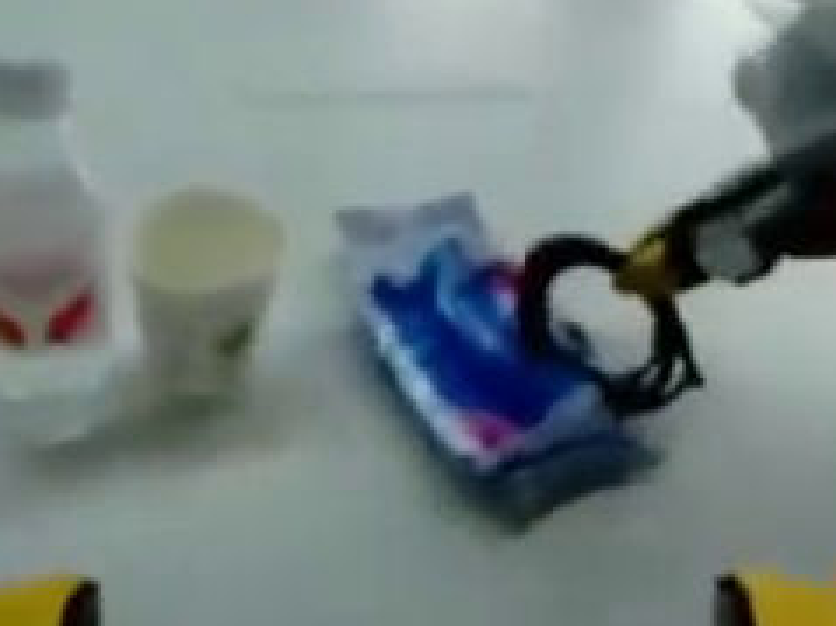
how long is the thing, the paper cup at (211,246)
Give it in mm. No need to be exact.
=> 95 mm.
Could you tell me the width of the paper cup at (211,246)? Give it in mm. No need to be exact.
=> 56 mm.
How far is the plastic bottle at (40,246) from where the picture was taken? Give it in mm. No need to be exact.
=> 235 mm.
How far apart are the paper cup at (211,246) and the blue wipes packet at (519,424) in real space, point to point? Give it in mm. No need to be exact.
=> 164 mm.
